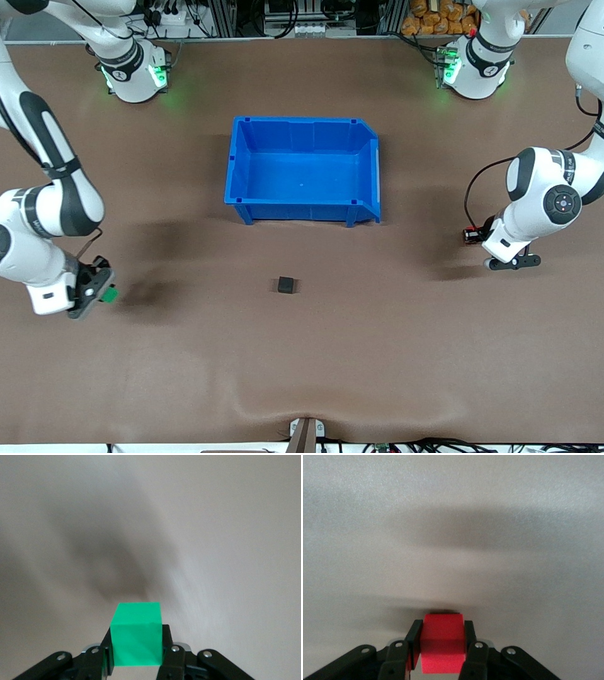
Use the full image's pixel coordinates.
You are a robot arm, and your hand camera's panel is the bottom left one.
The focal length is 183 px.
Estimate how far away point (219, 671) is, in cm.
9.3
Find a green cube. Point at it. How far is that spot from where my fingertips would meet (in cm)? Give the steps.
Where the fingertips would meet: pixel (139, 634), depth ~ 16.4 cm
Green cube: pixel (136, 634), depth ~ 12.7 cm
Ahead = object depth - fingertip depth = 12.7 - 16.4 = -3.7 cm
Right of the fingertips ~ 0.0 cm
Down from the fingertips ~ -1.3 cm
Distance = sqrt(ahead**2 + right**2 + down**2) = sqrt((-3.7)**2 + 0.0**2 + (-1.3)**2) = 3.9 cm
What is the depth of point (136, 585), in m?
0.222
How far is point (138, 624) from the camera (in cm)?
12.6
